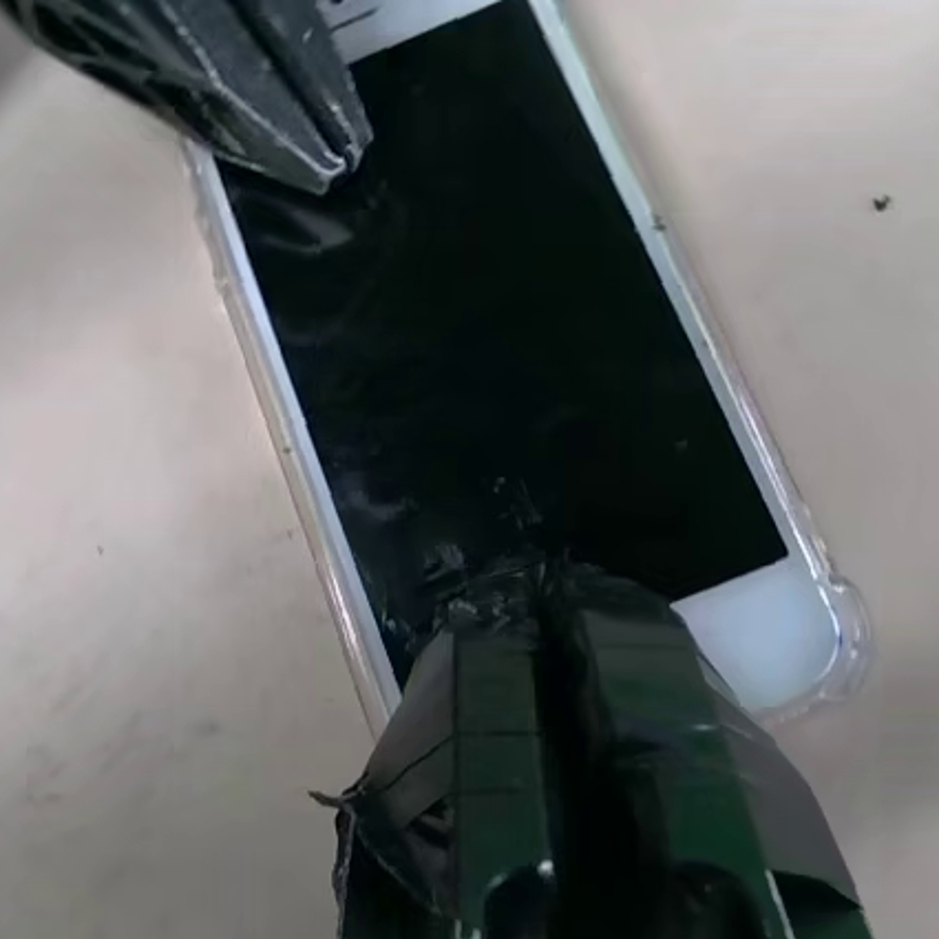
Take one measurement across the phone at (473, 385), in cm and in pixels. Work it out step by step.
Physical size ≈ 5.7 cm
Edges: (282, 451), (704, 307)
Size in the image = √((704 - 282)² + (451 - 307)²) = 446 px
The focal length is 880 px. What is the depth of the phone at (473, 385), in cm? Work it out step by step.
Distance from the camera = focal length · physical size / size in the image = 880 · 5.7 / 446 = 11.2 cm
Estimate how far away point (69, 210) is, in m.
0.124
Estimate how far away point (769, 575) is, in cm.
10.3
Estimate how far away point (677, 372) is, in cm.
10.9
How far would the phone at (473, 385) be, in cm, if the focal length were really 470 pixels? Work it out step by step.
Distance from the camera = focal length · physical size / size in the image = 470 · 5.7 / 446 = 6.0 cm
